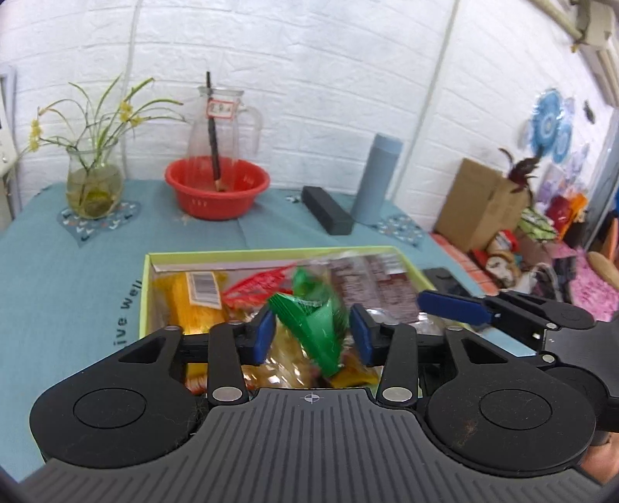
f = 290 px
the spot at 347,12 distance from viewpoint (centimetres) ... 45.3
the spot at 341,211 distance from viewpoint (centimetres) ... 55.3
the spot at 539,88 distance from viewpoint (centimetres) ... 70.6
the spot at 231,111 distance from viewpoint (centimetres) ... 42.2
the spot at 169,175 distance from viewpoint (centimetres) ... 43.5
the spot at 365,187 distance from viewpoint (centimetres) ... 57.1
